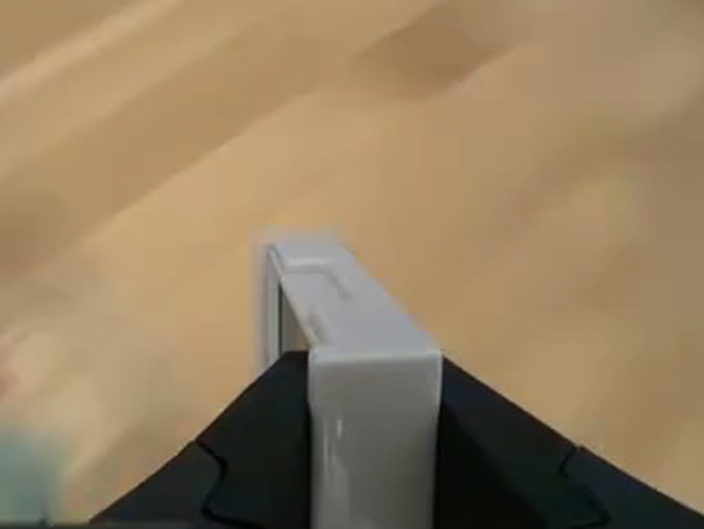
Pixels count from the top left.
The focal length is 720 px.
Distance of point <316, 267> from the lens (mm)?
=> 130
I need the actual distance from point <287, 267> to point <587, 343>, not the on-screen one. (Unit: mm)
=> 320
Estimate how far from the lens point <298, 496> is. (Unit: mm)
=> 77
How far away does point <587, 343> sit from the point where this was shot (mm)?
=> 414
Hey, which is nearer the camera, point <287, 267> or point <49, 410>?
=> point <287, 267>
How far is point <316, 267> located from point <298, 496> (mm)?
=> 58
